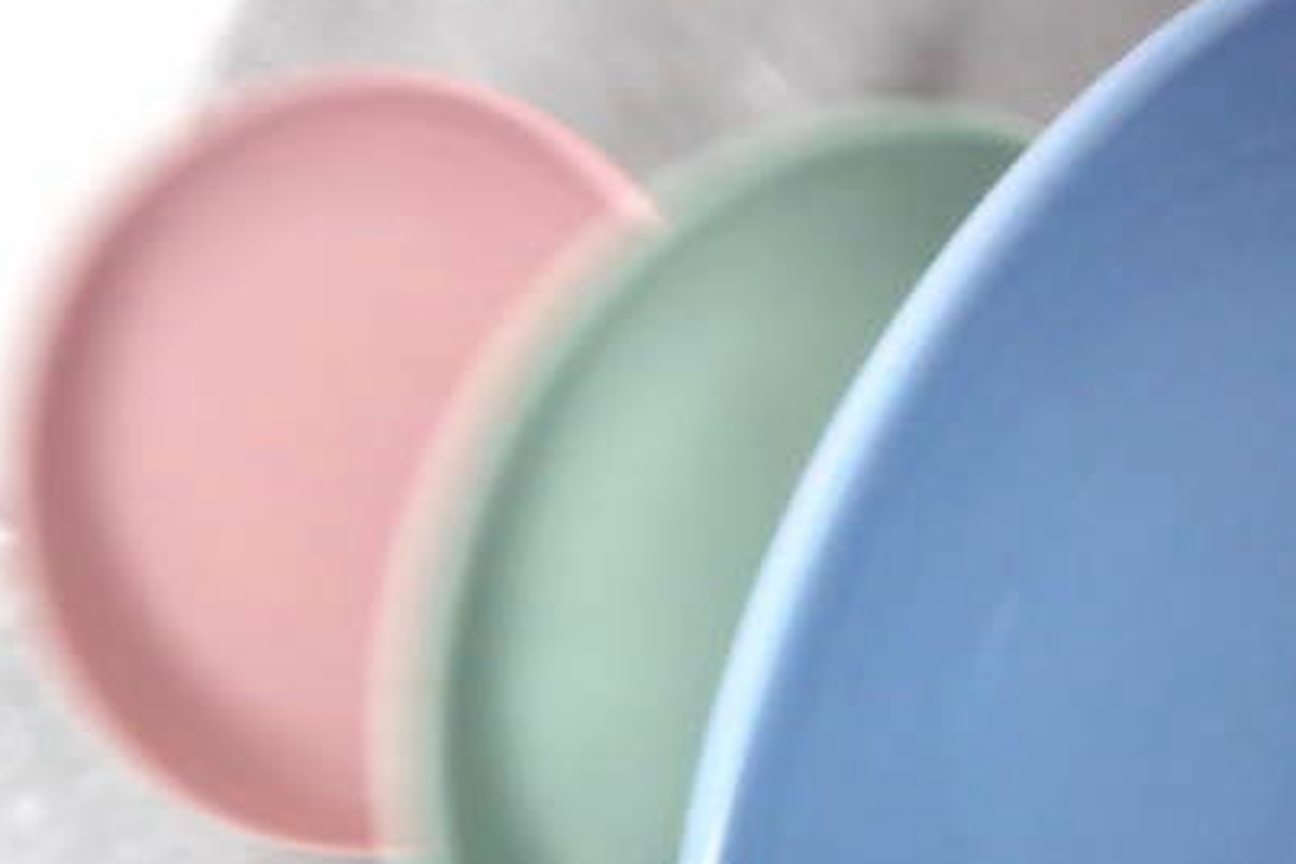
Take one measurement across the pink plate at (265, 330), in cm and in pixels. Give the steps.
Physical size ~ 17.8 cm
Edges: (136, 751), (424, 78)
Apparent size = sqrt((424 - 136)**2 + (751 - 78)**2) = 732 px
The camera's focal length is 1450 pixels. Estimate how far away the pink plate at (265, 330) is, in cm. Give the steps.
Depth = focal length * physical size / apparent size = 1450 * 17.8 / 732 = 35.3 cm
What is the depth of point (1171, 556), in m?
0.156
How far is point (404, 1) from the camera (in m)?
0.677
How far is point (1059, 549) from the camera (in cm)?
14.9
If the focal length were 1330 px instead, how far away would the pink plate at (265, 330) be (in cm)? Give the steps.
Depth = focal length * physical size / apparent size = 1330 * 17.8 / 732 = 32.3 cm
